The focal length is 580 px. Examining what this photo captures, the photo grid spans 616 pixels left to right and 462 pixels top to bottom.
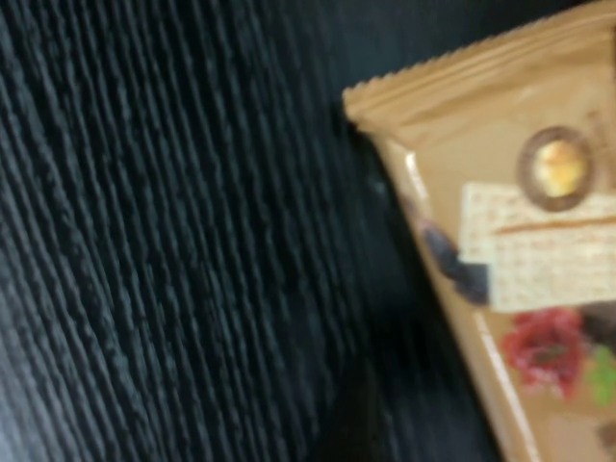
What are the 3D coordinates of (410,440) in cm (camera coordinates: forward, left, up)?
(14.4, -2.6, -4.8)

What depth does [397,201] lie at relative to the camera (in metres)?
0.140

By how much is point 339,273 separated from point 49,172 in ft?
0.222

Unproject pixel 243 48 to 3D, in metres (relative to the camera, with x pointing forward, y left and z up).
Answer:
(0.133, 0.014, 0.044)

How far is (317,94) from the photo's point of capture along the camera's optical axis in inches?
5.38

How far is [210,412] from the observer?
0.134 metres

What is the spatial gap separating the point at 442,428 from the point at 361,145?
0.235 ft

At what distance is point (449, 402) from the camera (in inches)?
5.66

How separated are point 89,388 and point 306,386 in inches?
1.91

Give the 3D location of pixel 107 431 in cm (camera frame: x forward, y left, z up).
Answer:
(13.1, 4.4, -4.2)

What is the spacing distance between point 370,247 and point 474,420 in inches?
1.97

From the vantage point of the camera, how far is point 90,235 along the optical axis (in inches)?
5.01

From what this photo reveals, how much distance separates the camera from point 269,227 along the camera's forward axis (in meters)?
0.135

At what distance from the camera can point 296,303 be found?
0.136 meters

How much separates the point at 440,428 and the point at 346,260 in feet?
0.157

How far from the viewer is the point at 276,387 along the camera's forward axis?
0.099 m

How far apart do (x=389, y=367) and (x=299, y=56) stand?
0.076 meters

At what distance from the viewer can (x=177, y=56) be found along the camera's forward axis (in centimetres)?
12.9
